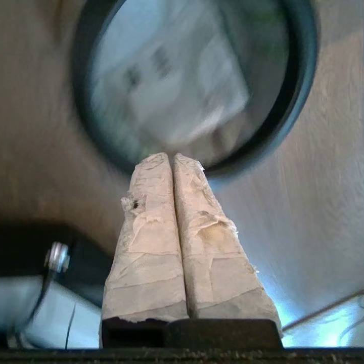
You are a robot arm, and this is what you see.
| the surface at (13, 203) to the surface at (277, 297) straight line | 30.2 inches |
| the surface at (16, 287) depth estimate | 16.9 inches |
| the surface at (24, 70)/the surface at (277, 297) farther from lens | the surface at (277, 297) |
| viewer distance to the surface at (340, 334) | 43.3 inches |
| nearer to lens (the surface at (35, 156) / the surface at (331, 18)) | the surface at (35, 156) |
| the surface at (13, 203) depth from viewpoint | 22.6 inches |
